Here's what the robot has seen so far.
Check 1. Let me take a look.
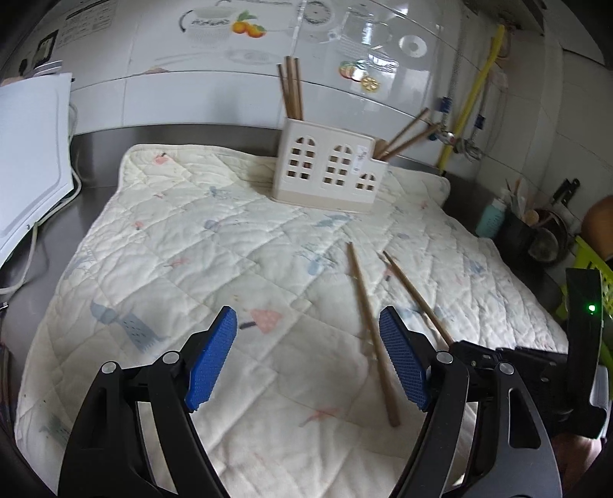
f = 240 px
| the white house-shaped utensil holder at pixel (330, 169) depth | 375 millimeters |
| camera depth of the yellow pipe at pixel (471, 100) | 409 millimeters |
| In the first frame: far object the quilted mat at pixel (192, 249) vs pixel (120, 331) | the quilted mat at pixel (192, 249) |
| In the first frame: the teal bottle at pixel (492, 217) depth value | 496 millimeters |
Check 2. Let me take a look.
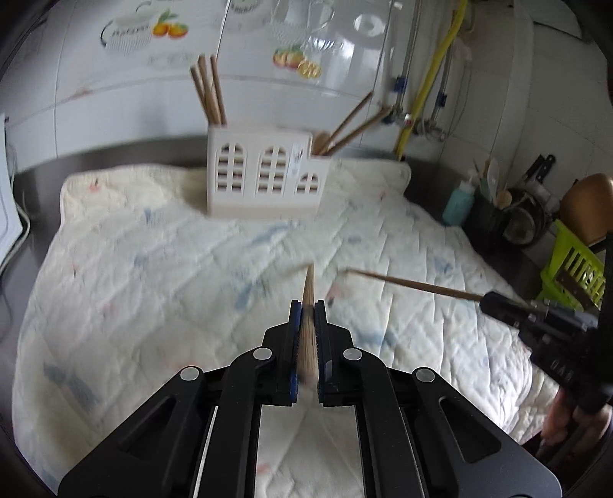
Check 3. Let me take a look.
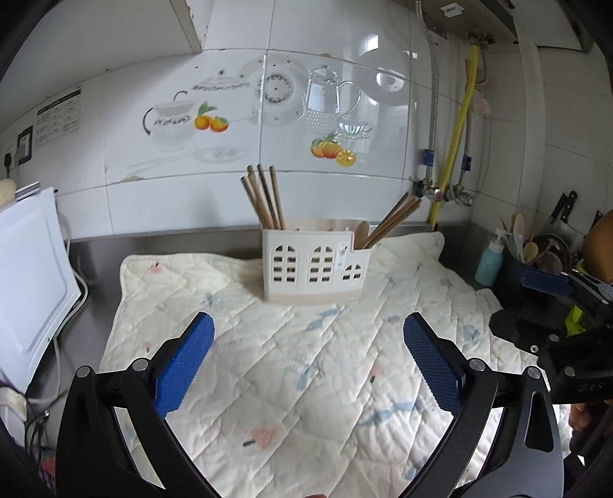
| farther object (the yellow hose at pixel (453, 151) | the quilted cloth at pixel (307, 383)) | the yellow hose |
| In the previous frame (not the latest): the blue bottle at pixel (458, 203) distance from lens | 510 millimeters |
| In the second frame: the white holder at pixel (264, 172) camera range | 327 millimeters |
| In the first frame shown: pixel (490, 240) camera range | 447 millimeters |
